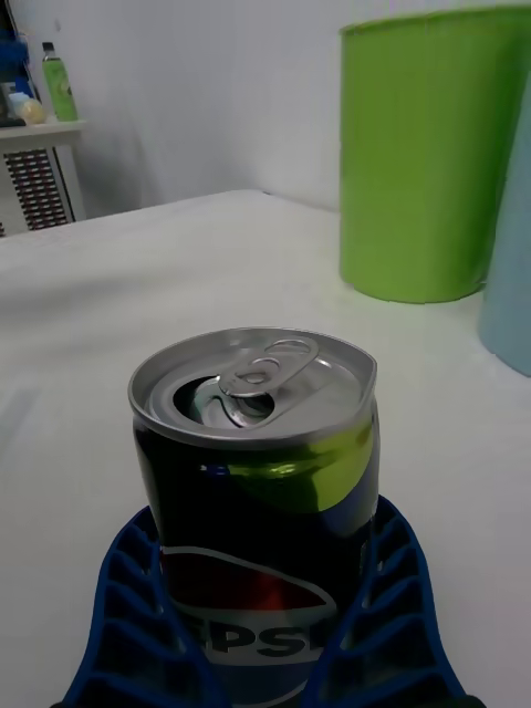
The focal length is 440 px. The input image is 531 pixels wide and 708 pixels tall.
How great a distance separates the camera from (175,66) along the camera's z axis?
0.965 metres

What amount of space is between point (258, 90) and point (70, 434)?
698mm

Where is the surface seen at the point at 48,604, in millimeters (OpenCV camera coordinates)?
(-95, 110, 191)

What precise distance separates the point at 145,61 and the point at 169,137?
18.7 cm

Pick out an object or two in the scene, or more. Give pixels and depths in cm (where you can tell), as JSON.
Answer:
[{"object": "upright pepsi can", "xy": [260, 487]}, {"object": "lime green bin", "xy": [426, 156], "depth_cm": 34.3}, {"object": "white table", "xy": [121, 300], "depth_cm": 46.6}]

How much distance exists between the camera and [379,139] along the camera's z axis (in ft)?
1.162

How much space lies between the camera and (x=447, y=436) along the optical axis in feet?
0.860

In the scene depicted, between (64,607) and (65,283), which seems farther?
(65,283)

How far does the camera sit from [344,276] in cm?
45.8

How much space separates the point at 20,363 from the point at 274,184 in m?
0.594

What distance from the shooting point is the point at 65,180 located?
2377 mm

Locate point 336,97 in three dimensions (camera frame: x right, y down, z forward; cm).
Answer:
(10.6, -36.5, 60.5)

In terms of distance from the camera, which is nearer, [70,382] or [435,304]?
[70,382]

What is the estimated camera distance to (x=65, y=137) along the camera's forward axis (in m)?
1.365

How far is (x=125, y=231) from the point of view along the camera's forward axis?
2.255 feet

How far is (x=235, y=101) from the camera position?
2.673 feet

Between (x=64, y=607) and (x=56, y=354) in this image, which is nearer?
(x=64, y=607)

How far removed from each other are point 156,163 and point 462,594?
52.37 inches
